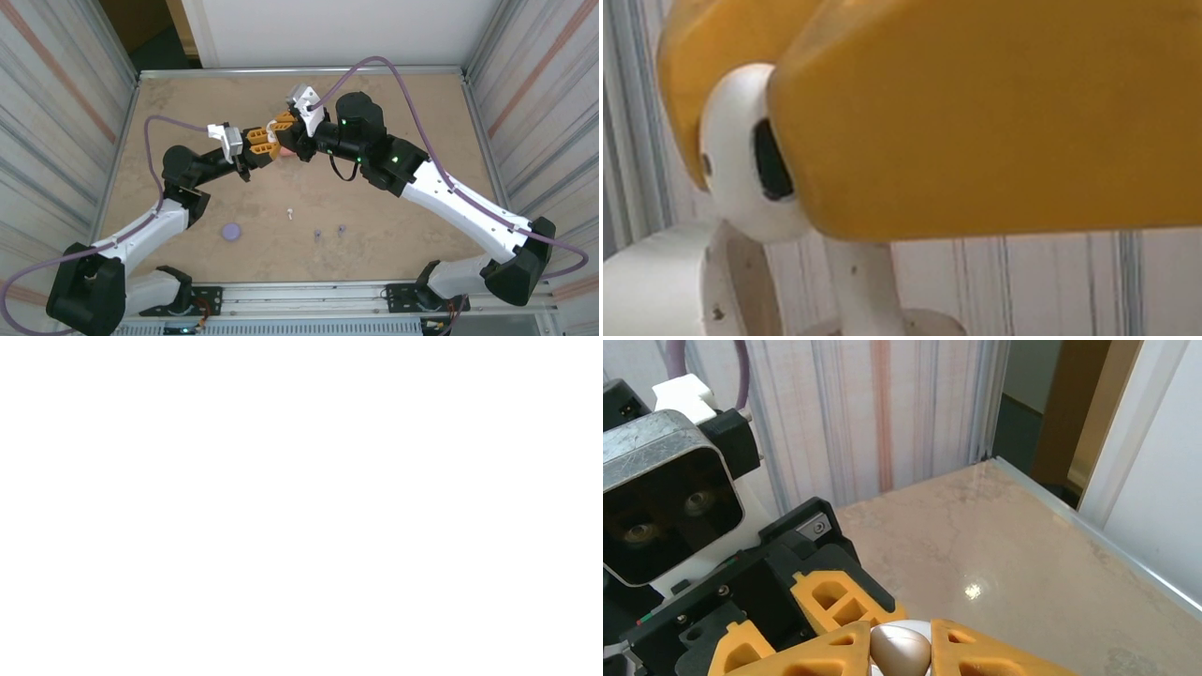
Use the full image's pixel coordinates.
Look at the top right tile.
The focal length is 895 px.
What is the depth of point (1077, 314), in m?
0.787
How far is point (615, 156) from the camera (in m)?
0.882
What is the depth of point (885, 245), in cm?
7.9
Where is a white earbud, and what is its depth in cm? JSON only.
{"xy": [743, 152], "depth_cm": 7.3}
